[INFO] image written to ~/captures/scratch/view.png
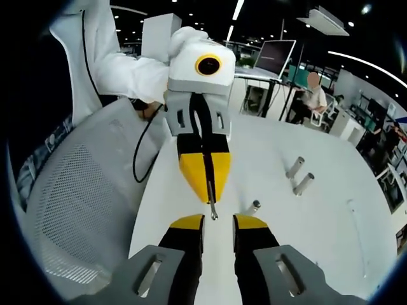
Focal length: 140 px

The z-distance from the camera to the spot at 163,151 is 33.5 cm.
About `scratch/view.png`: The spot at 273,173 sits 31.6 cm from the camera.
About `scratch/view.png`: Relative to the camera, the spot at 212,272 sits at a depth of 14.9 cm.
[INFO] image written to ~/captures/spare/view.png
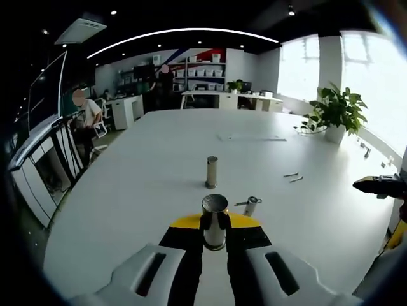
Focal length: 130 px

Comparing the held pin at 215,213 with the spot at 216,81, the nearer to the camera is the held pin at 215,213.
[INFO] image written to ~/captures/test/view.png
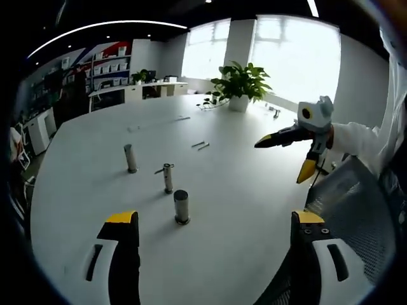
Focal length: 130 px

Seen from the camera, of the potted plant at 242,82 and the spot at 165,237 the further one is the potted plant at 242,82.
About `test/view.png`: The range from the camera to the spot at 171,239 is 16.7 cm.
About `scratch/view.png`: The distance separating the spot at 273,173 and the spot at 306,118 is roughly 208.8 cm.
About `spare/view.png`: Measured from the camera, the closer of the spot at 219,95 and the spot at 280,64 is the spot at 219,95.
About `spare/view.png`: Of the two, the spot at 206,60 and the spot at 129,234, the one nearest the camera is the spot at 129,234.
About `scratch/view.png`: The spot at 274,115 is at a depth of 189.0 cm.
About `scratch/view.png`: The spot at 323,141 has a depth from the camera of 49.7 cm.
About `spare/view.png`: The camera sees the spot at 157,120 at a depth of 68.8 cm.
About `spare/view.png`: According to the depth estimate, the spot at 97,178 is 25.7 cm from the camera.
